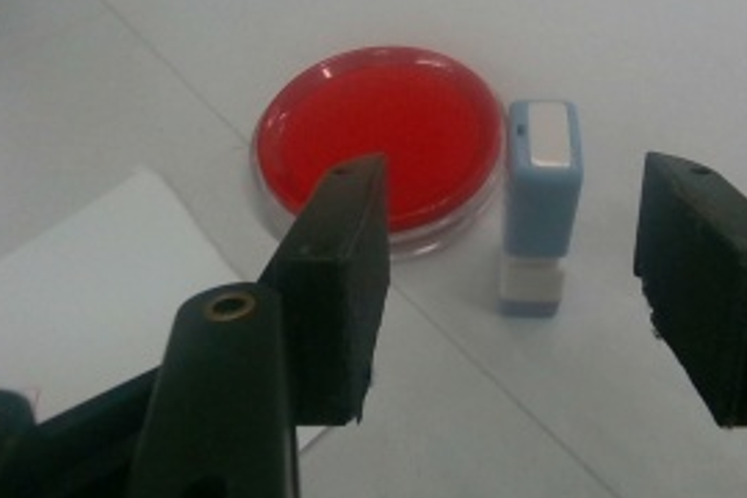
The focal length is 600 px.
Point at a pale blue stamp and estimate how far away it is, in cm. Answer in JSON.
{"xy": [538, 203], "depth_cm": 13.2}
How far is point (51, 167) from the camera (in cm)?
20.1
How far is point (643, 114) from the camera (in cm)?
20.8
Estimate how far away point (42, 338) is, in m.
0.161
